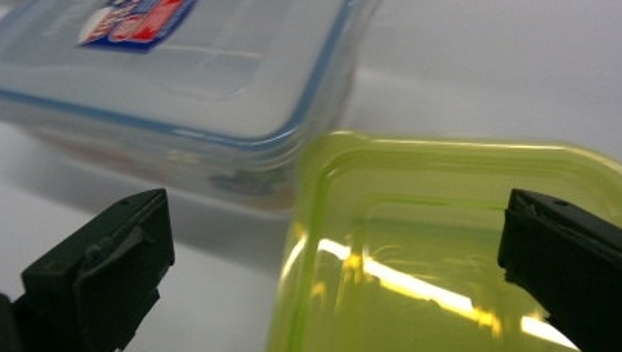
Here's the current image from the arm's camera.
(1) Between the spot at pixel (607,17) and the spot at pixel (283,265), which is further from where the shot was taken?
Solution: The spot at pixel (607,17).
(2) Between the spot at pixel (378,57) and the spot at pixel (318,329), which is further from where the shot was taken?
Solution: The spot at pixel (378,57).
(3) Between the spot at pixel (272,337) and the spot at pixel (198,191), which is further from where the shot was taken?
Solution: The spot at pixel (198,191).
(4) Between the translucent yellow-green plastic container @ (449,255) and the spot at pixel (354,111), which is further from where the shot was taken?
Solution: The spot at pixel (354,111).
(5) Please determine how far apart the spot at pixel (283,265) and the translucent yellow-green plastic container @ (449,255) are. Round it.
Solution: 3 in.
